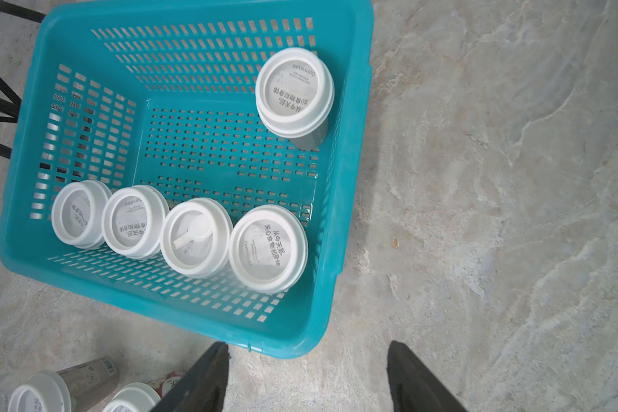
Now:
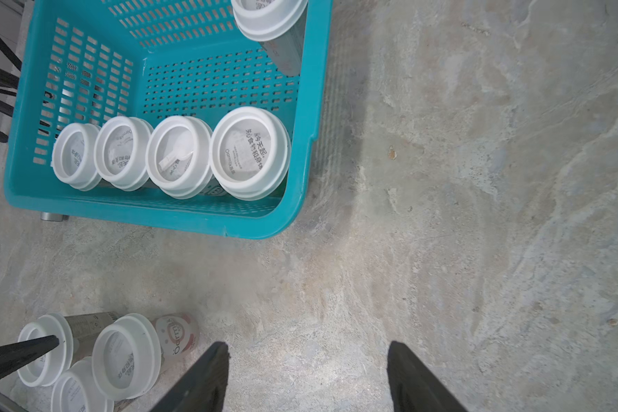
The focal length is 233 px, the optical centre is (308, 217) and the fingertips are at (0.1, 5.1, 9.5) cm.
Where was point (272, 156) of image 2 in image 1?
[292, 262]
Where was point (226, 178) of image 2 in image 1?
[244, 274]
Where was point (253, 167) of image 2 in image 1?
[270, 262]
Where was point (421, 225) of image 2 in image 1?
[417, 313]
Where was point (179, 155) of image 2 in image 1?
[194, 236]
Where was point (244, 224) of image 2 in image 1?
[270, 341]
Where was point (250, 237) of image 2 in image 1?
[274, 355]
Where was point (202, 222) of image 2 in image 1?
[222, 329]
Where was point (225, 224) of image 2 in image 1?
[249, 338]
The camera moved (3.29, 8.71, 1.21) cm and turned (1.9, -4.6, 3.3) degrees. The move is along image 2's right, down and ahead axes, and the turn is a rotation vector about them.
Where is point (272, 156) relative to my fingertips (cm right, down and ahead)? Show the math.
Same point in image 1: (292, 262)
Lens distortion: small
With the camera's turn undone = (292, 262) rotated by (-1.9, 4.6, -3.3) degrees = (314, 270)
Shift in y = 270 − 156 = 114 px
Pixels from centre = 270 − 217 = 53 px
Depth = (focal length × move down − pixels from centre × move ahead) / shift = (233 × 8.71 − 53 × 1.21) / 114 = (2029.43 − 64.13) / 114 = 1965.3 / 114 = 17.2 cm
Right of the camera ≈ -2.6 cm
Down from the camera ≈ -4.3 cm
Offset = (right, down, depth) − fingertips = (-2.6, -4.3, 17.2) − (0.1, 5.1, 9.5) = (-2.7, -9.4, 7.7) cm
Would closing now pinch that exact spot? no
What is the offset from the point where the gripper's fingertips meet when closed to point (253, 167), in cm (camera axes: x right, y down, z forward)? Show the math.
Same point in image 1: (270, 262)
Lens distortion: small
With the camera's turn undone = (270, 262) rotated by (-1.9, 4.6, -3.3) degrees = (292, 271)
Shift in y = 271 − 167 = 104 px
Pixels from centre = 271 − 217 = 54 px
Depth = (focal length × move down − pixels from centre × move ahead) / shift = (233 × 8.71 − 54 × 1.21) / 104 = (2029.43 − 65.34) / 104 = 1964.09 / 104 = 18.9 cm
Right of the camera ≈ -4.4 cm
Down from the camera ≈ -3.8 cm
Offset = (right, down, depth) − fingertips = (-4.4, -3.8, 18.9) − (0.1, 5.1, 9.5) = (-4.5, -8.9, 9.4) cm
Would closing now pinch that exact spot? no
